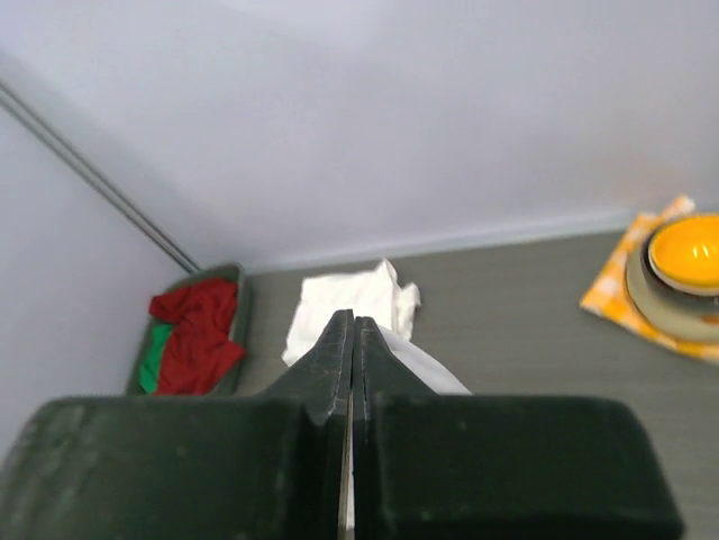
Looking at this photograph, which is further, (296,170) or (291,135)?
(296,170)

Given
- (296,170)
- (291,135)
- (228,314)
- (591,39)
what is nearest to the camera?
(591,39)

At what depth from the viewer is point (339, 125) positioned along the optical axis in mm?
710

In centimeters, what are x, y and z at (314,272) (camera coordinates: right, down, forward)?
(-10.3, 0.7, 96.3)

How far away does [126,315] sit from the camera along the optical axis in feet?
3.152

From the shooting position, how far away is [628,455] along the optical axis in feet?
0.104

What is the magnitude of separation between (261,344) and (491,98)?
2.025ft

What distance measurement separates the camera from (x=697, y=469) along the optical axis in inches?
19.26

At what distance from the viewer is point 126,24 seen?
25.11 inches

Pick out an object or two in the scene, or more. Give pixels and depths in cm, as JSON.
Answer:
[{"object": "checked cloth", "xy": [619, 295], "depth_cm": 61.9}, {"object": "orange bowl", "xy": [688, 252], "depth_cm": 55.7}]

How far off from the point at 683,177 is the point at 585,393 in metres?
0.367

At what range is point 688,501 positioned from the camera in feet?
1.563

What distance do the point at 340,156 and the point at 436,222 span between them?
0.221 meters

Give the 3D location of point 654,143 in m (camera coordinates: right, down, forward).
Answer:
(0.423, -0.181, 0.628)

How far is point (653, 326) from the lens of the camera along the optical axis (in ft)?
1.904

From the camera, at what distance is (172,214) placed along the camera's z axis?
3.219 ft

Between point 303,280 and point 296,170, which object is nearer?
point 296,170

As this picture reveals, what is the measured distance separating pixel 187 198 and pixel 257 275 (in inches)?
9.19
